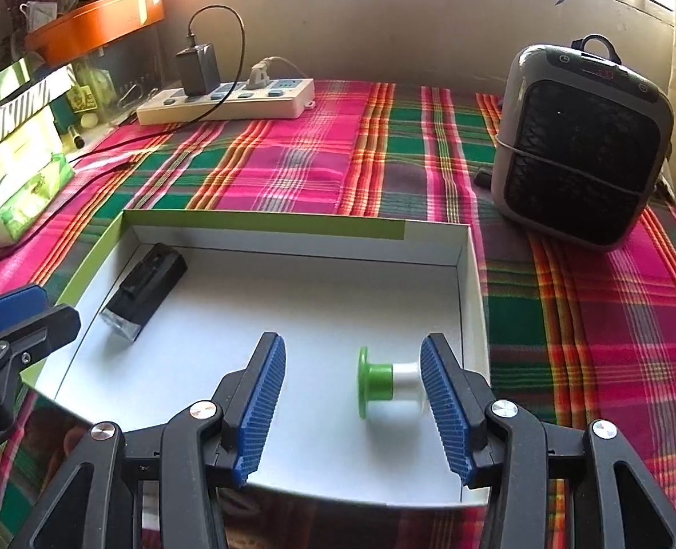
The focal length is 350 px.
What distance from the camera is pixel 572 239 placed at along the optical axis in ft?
0.679

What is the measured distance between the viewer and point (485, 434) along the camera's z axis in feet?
0.235

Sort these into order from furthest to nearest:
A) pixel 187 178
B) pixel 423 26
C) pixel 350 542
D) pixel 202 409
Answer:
pixel 423 26, pixel 187 178, pixel 350 542, pixel 202 409

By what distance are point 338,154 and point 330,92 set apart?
0.567 feet

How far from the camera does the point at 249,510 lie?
0.427 ft

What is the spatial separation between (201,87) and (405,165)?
0.969 ft

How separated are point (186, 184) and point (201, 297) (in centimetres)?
14.1

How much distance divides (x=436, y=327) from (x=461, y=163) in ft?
0.592

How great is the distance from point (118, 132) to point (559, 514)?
624 mm

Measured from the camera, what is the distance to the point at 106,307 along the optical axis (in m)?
0.181

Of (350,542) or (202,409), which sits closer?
(202,409)

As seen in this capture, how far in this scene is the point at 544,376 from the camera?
0.160 m

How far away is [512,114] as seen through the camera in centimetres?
18.4

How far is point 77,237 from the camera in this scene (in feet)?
0.864

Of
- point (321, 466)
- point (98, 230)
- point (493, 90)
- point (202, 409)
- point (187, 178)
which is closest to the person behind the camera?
point (202, 409)

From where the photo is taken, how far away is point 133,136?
0.400 metres

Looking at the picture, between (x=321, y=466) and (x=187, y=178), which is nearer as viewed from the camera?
(x=321, y=466)

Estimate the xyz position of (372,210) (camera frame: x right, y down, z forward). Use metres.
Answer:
(0.025, -0.047, 0.254)

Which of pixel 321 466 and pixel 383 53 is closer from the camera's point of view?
pixel 321 466

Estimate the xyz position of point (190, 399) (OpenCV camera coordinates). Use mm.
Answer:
(-78, 67, 166)

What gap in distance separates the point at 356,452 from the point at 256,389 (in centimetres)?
8.2

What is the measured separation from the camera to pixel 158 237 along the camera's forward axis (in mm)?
236

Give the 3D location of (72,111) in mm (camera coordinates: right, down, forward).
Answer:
(-502, -292, 465)
